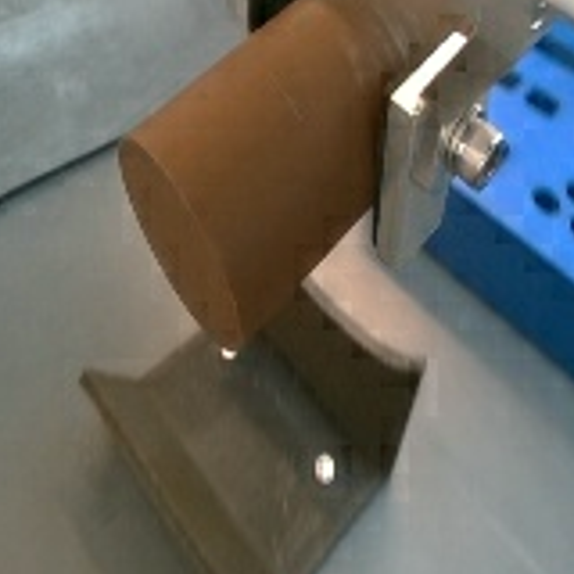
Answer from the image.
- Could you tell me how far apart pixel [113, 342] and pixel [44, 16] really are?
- About 19.1 cm.
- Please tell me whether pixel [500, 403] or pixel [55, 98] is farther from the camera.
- Pixel [55, 98] sits farther back.
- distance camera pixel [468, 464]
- Depth: 30.3 cm.
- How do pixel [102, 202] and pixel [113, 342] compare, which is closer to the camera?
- Pixel [113, 342], it seems.
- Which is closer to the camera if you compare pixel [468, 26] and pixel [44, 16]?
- Closer: pixel [468, 26]
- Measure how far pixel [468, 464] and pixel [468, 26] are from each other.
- Just about 23.4 cm.
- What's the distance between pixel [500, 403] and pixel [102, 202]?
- Roughly 27.6 cm.
